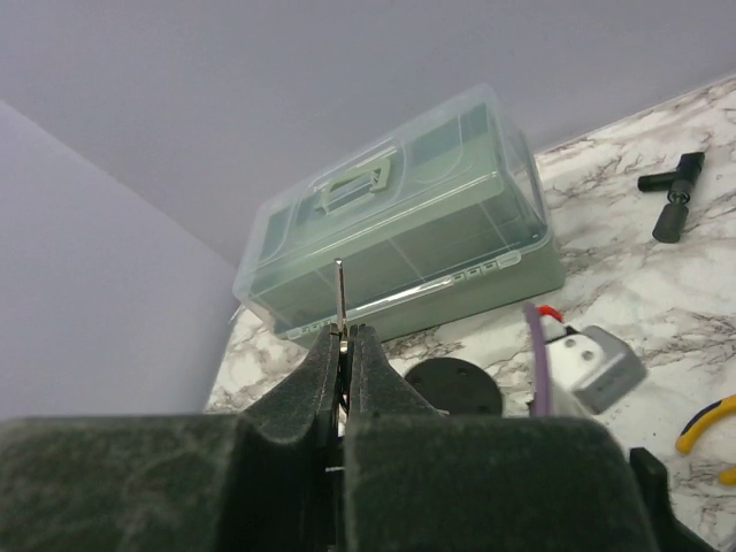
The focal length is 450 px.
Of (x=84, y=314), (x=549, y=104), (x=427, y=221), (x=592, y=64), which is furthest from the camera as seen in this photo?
(x=84, y=314)

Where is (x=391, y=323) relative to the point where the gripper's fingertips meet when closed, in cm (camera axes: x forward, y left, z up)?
(49.4, -3.4, -4.4)

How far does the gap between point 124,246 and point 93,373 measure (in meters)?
0.257

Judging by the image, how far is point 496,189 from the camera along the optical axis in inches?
17.97

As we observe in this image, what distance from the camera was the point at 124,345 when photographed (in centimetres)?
84.3

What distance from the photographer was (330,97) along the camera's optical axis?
2.369 ft

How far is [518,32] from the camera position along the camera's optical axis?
23.84 inches

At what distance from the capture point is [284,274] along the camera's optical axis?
0.588m

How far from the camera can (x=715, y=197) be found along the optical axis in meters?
0.521

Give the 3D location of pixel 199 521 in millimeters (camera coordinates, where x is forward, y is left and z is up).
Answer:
(38, 15, -21)

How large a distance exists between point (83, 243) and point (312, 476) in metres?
0.929

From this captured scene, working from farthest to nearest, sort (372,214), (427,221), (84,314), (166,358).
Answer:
(166,358) → (84,314) → (372,214) → (427,221)

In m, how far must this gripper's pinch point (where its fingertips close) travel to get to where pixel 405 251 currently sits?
0.384

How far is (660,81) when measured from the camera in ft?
2.070

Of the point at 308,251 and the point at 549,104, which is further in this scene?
the point at 549,104

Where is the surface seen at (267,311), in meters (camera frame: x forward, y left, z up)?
(0.643, 0.149, -0.045)

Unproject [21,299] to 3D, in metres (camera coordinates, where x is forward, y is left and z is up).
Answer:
(0.728, 0.573, -0.033)

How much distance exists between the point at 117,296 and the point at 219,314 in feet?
0.759

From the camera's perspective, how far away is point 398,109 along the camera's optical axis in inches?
28.45

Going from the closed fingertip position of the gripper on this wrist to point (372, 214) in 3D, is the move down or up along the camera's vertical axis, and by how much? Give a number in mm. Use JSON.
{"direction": "up", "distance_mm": 96}

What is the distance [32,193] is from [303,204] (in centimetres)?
52.1

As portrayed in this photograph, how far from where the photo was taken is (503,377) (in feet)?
1.806

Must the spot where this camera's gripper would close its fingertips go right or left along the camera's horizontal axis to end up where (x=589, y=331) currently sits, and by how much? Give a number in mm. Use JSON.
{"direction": "right", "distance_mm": 136}

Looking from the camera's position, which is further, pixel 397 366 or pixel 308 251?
pixel 397 366

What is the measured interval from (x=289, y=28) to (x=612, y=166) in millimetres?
502

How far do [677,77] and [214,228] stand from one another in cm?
89.3

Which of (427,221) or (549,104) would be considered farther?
(549,104)
